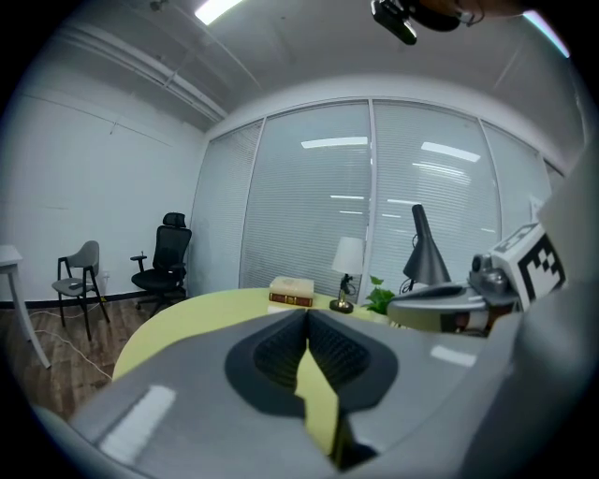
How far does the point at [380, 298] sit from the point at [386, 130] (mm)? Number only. 1222
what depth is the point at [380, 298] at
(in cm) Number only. 47.9
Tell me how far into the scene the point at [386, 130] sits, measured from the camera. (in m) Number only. 0.869
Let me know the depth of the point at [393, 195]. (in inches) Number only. 33.5
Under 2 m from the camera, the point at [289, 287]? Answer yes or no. Yes
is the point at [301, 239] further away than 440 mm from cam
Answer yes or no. Yes
